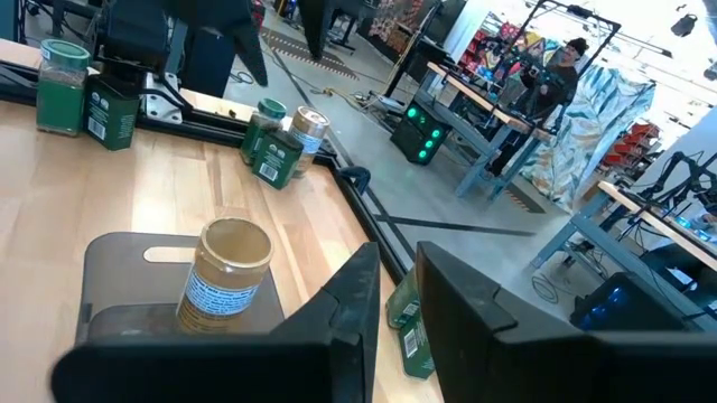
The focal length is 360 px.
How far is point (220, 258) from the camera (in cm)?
27.0
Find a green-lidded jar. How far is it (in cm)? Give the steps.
Location: (65, 56)
Edge pixels: (56, 133), (66, 41)
Size in pixels = √((66 − 56)² + (133 − 41)²) = 93 px
Actual size ≈ 11.2 cm
Depth = focal length × actual size / size in pixels = 360 × 11.2 / 93 = 43.4 cm
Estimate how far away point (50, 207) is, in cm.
37.0
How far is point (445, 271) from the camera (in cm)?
8.4
